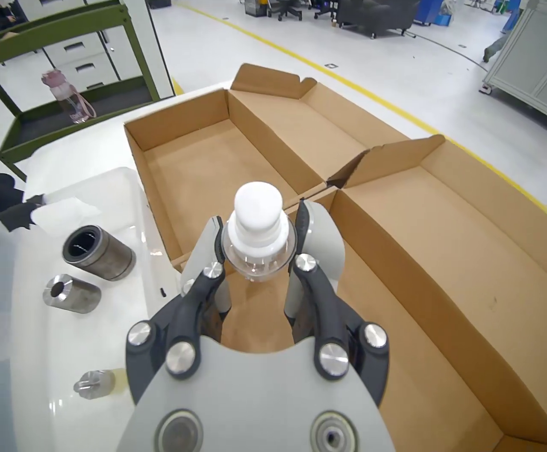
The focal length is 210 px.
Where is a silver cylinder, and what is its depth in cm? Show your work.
Location: (114, 256)
Edges: (91, 273), (108, 233)
Size in pixels = √((108 - 91)² + (273 - 233)²) = 43 px
Physical size ≈ 5.2 cm
Distance from the camera = focal length × physical size / size in pixels = 210 × 5.2 / 43 = 25.4 cm
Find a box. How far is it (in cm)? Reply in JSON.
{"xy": [278, 129], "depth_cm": 33.1}
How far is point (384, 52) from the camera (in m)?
2.12
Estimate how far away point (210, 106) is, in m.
0.42
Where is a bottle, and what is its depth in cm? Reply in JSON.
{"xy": [78, 108], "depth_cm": 81.2}
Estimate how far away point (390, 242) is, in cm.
21.9
